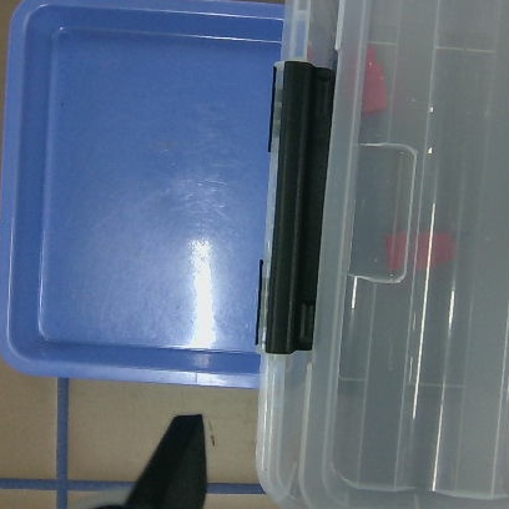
- How far does the hand have to reach forward to get level with the blue tray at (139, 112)? [millimetres]
- 373 mm.
- The blue tray on the left side of the tool?
- Yes.
- Need the vertical delta between the gripper's pointing axis and the blue tray in end-effector coordinates. [millimetres]
- Up by 108 mm.
